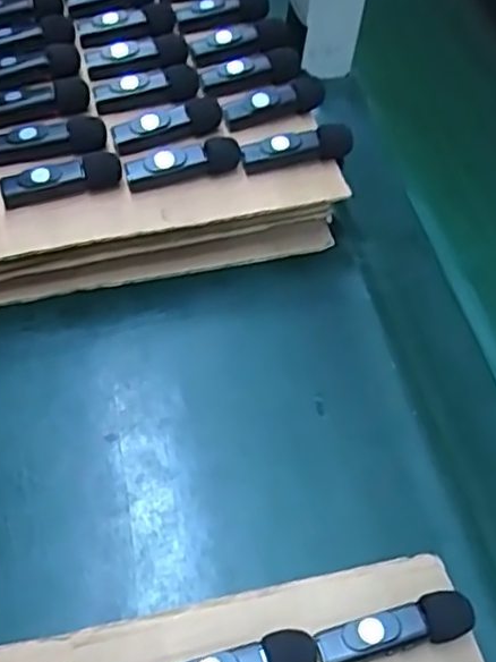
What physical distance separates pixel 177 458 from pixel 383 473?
10.1 cm

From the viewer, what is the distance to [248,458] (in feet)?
1.167

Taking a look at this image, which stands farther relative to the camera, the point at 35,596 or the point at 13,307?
the point at 13,307

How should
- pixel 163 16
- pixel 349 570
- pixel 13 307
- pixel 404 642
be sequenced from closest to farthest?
pixel 404 642 → pixel 349 570 → pixel 13 307 → pixel 163 16

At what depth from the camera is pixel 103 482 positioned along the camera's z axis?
0.349 meters

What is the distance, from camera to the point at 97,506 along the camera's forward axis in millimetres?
342

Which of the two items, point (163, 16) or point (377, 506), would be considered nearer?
point (377, 506)

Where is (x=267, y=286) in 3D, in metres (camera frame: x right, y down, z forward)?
(0.012, -0.026, 0.427)

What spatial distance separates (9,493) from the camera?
0.344m

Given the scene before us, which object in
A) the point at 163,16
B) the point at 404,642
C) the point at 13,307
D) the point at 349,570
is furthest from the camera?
the point at 163,16

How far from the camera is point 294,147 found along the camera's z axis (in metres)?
0.411

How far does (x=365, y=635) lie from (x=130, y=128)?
0.951 ft

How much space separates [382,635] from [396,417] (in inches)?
4.50

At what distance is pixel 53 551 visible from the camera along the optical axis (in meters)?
0.328

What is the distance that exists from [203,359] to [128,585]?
0.410ft

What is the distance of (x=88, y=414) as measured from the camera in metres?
0.371

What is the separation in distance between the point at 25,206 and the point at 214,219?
10.3 cm

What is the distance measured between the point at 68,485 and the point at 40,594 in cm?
5.3

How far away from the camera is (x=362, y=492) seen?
344mm

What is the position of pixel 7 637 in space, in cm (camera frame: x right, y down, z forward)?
(-10.0, 12.8, 30.1)

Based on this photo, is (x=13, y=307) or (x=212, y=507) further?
(x=13, y=307)

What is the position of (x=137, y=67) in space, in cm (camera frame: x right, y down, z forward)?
(-6.8, -16.2, 45.2)

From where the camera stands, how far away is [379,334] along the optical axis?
403 mm
